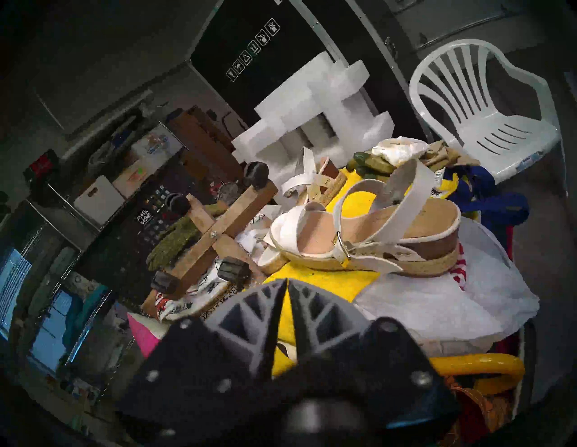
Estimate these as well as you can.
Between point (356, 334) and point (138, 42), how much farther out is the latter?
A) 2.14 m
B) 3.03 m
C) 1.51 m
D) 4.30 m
A) 2.14 m
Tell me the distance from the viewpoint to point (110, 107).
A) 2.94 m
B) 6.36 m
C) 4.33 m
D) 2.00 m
D) 2.00 m
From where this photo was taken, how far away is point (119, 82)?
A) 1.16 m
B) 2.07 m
B) 2.07 m
